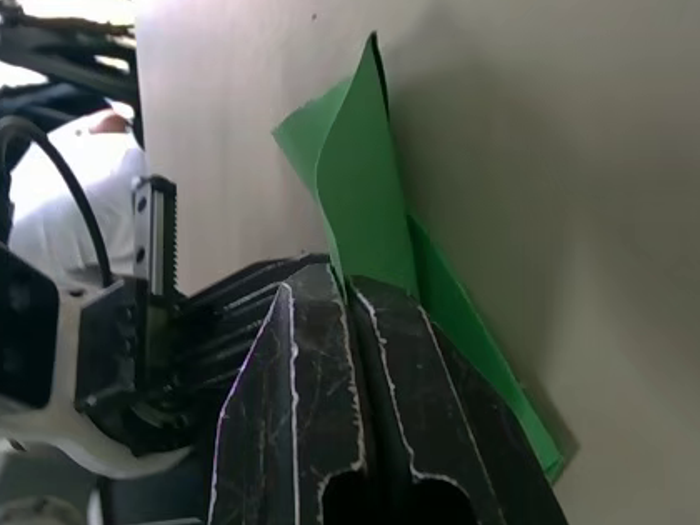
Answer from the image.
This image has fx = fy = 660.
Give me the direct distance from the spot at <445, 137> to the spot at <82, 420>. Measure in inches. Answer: 5.1 in
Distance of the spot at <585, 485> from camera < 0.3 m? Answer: yes
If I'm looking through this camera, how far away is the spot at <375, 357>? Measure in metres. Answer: 0.073 m
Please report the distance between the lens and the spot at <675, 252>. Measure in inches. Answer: 4.0 in
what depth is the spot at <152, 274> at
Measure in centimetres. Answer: 19.2 cm
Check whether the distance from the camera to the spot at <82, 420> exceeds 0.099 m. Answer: yes
